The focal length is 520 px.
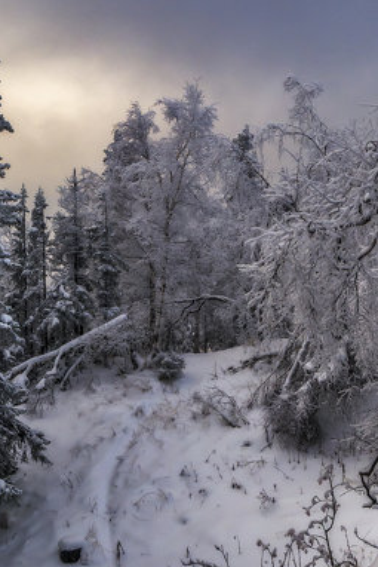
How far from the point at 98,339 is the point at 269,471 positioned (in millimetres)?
7989

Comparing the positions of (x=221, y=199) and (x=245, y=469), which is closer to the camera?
(x=245, y=469)

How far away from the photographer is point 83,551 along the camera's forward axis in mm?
9447

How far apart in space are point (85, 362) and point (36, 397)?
2.39m

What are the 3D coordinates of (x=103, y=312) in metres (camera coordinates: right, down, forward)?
(-3.85, 1.25, 23.23)

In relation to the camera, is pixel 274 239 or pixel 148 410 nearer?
pixel 274 239

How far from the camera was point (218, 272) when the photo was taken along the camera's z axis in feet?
81.4

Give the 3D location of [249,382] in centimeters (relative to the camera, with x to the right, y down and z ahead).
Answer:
(172, 280, 1509)

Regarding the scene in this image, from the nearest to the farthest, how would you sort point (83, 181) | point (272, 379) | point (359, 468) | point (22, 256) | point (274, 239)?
1. point (274, 239)
2. point (359, 468)
3. point (272, 379)
4. point (83, 181)
5. point (22, 256)

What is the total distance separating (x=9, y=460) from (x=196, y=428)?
4979mm

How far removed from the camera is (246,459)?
11.6 m

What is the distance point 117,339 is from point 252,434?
21.6ft

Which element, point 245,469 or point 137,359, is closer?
point 245,469

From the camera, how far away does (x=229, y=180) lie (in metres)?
16.5

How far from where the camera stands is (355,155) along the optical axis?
444 centimetres

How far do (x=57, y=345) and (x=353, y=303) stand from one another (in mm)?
17539

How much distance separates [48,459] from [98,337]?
5995 mm

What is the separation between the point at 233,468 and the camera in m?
11.4

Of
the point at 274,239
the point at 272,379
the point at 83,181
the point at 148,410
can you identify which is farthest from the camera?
the point at 83,181

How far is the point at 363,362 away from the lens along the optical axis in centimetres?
582

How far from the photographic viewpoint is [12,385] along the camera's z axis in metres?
9.81

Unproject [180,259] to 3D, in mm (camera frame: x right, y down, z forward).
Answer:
(-360, -965, 19958)

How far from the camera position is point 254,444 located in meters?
12.2
